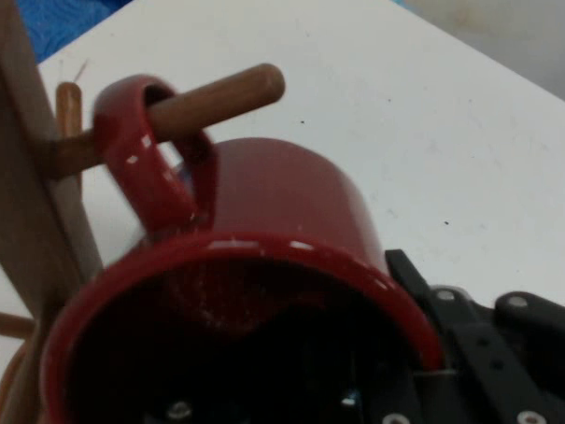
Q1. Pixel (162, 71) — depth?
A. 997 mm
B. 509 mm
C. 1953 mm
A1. B.

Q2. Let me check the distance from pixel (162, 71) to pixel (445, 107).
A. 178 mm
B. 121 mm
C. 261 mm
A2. C.

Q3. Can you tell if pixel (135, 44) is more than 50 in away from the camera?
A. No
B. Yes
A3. A.

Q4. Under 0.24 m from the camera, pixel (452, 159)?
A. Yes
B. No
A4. B.

